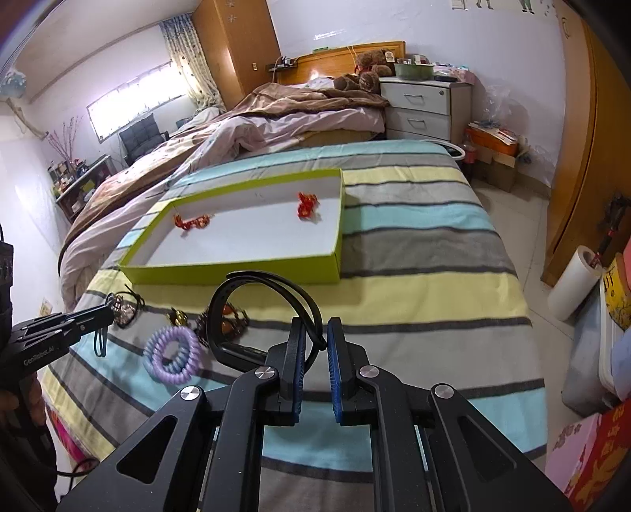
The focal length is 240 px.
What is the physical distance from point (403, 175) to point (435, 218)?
0.106 m

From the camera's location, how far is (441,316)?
156 mm

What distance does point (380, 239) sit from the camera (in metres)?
0.222

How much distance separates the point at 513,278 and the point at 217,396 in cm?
22.8

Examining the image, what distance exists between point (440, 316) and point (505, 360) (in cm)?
6.2

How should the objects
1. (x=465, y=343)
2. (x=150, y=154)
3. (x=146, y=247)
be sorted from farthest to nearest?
(x=150, y=154), (x=146, y=247), (x=465, y=343)

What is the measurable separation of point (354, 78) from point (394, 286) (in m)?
1.491

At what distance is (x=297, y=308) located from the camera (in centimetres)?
12.1

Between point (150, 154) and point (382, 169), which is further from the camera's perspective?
point (150, 154)

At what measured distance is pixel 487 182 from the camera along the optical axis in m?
1.088

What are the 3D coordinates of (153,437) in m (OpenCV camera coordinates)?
(-0.045, 0.049, 0.044)

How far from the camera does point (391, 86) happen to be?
947mm

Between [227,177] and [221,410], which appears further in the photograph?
[227,177]

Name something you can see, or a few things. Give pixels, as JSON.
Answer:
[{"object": "black band bracelet", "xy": [252, 284]}]

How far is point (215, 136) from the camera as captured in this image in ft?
2.421

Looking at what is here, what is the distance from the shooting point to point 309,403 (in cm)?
13.5

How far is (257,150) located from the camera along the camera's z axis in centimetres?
88.3

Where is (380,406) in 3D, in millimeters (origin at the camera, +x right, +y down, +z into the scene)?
(20, 42, 61)
